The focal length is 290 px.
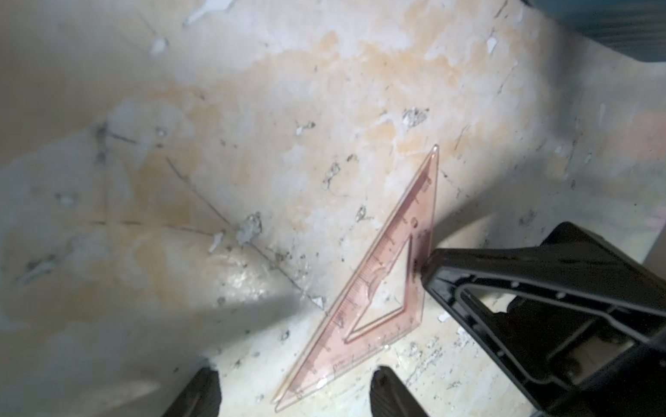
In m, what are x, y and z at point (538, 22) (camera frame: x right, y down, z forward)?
(0.094, -0.081, 0.149)

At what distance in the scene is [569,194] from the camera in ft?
0.752

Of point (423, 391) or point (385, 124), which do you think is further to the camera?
point (423, 391)

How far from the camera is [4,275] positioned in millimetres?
54

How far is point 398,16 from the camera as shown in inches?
3.91

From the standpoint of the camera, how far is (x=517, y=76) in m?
0.150

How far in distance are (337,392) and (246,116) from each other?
11.8cm

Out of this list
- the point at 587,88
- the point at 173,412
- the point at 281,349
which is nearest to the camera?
the point at 173,412

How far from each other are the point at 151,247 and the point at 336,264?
0.064 metres

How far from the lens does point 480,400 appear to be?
243mm

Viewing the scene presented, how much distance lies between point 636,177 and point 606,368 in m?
0.284

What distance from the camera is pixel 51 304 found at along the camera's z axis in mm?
60

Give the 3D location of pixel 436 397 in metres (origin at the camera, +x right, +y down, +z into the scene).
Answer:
(0.065, 0.114, 0.192)

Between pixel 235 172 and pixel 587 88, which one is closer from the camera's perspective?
pixel 235 172

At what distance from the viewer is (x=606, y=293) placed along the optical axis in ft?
0.389

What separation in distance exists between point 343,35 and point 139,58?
5.7cm

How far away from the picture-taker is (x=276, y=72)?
0.261ft

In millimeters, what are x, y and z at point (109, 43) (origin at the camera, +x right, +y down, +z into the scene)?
(-47, -33, 57)

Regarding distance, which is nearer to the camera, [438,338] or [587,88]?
[438,338]

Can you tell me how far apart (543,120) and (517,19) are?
0.062m

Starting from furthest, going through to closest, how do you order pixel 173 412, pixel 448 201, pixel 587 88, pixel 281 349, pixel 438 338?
pixel 587 88
pixel 438 338
pixel 448 201
pixel 281 349
pixel 173 412

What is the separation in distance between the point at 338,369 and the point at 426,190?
83 millimetres

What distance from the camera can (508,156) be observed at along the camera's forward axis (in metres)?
0.164
